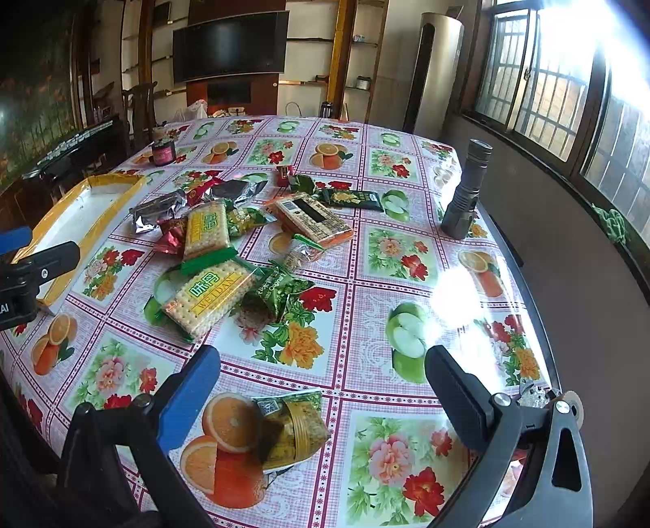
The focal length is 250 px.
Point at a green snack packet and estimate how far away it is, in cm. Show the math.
Position in the image: (344, 198)
Edges: (321, 194), (380, 202)
Apparent size = √((380 - 321)² + (202 - 194)²) = 60 px
True size ≈ 9.2 cm
Depth = focal length · true size / apparent size = 250 · 9.2 / 60 = 38.3 cm
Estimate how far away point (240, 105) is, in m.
2.025
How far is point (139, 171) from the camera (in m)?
0.429
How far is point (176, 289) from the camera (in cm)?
22.9
